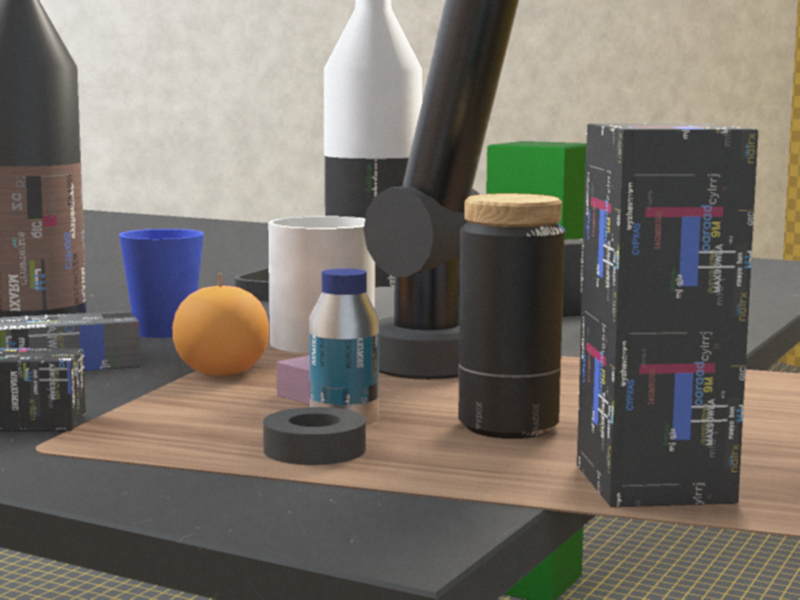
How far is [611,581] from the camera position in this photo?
9.235 feet

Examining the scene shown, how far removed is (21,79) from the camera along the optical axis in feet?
3.295

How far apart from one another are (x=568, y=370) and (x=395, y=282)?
0.499ft

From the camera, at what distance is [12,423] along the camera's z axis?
829 millimetres

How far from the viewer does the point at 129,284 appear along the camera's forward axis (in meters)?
1.129

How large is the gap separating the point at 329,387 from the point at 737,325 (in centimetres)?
27.9

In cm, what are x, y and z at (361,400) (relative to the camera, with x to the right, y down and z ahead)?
(-2.5, 6.6, 84.5)

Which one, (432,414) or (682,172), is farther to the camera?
(432,414)

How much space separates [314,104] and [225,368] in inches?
120.80

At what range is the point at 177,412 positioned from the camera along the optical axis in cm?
87.9

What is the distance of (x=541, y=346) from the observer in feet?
2.651

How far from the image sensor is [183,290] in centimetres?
112.5

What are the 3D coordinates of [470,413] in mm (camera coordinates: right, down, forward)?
(45, 72, 824)

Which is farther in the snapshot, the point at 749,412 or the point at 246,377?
the point at 246,377

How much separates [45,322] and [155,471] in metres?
0.293

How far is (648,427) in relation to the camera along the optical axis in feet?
2.248

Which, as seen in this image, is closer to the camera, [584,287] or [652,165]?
[652,165]

